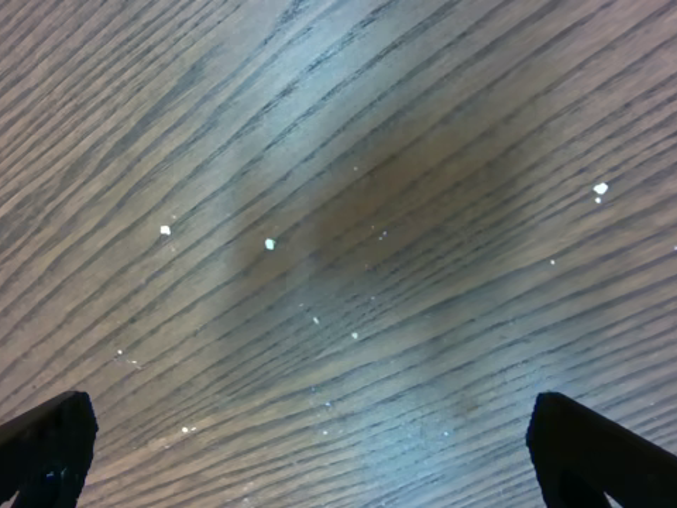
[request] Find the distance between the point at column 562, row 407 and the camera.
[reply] 8.7 cm.
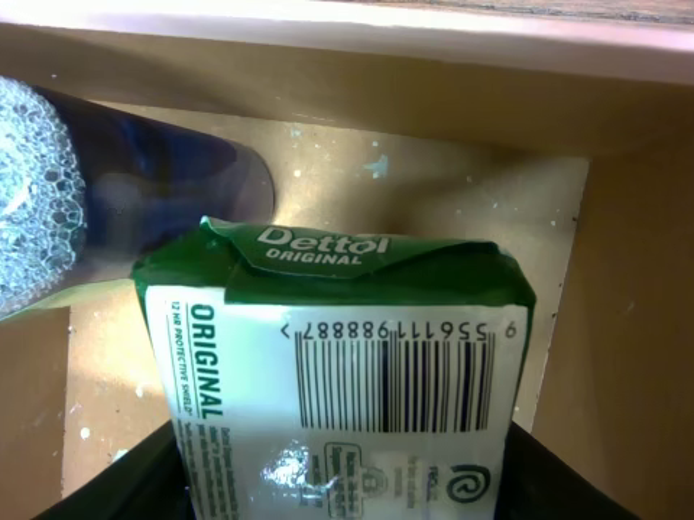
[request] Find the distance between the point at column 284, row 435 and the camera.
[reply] 6.7 cm.
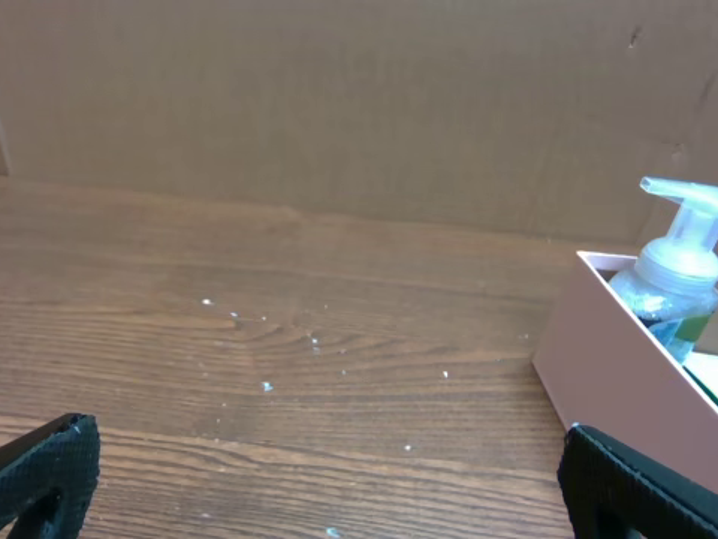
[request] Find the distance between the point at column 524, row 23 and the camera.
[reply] 51.9 cm.
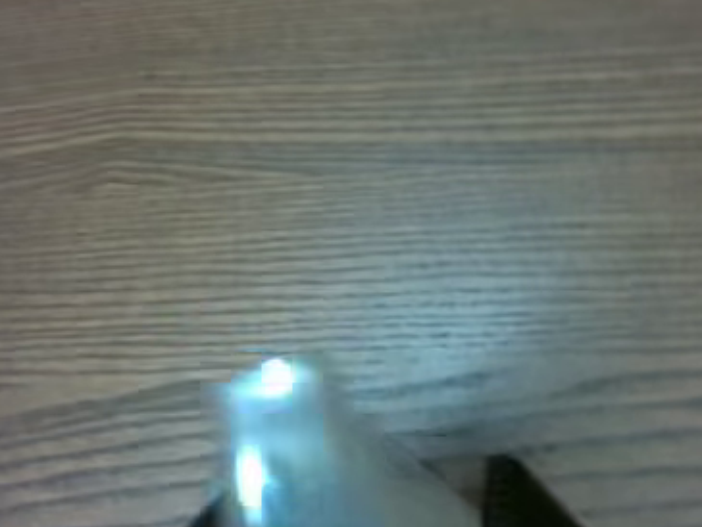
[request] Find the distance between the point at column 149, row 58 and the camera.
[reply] 27.7 cm.
